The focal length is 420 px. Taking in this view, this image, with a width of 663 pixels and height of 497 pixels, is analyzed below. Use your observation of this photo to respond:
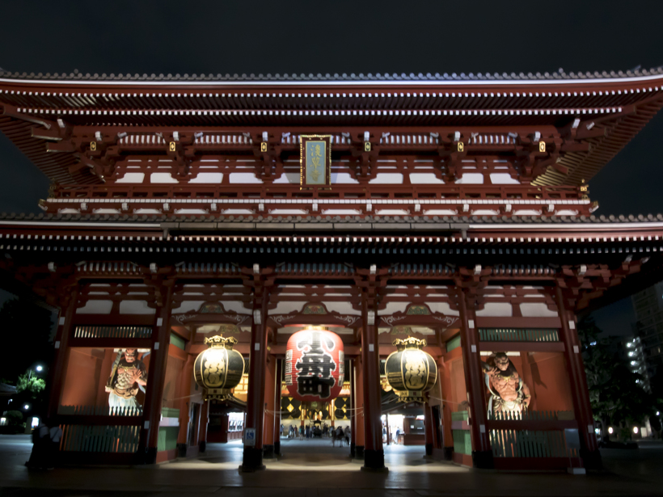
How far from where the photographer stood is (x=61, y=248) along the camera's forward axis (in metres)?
12.2

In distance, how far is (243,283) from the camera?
13259 millimetres

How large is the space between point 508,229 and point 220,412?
1988 centimetres

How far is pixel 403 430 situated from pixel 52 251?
78.6 ft

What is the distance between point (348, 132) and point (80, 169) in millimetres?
9857

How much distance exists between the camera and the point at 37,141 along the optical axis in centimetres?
1549

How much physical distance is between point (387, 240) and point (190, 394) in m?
9.88

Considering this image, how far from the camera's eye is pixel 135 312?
13.3 meters

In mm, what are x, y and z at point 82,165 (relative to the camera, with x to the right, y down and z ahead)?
(-8878, -2966, 14776)

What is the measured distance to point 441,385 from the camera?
16.0m

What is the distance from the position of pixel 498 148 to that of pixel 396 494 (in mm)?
11936

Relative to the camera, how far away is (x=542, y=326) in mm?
13226

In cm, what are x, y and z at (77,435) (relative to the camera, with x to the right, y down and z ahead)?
(-731, 537, 1197)

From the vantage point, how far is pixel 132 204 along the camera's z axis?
1449 cm

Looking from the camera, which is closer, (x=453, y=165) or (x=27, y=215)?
(x=27, y=215)

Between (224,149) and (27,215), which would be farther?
(224,149)

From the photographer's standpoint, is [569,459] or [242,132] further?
[242,132]

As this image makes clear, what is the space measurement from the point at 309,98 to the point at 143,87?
5493mm

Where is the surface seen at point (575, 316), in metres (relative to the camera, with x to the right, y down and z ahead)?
(7.78, 2.17, 13.69)

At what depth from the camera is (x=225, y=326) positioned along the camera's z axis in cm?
1386

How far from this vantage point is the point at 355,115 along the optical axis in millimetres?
14601
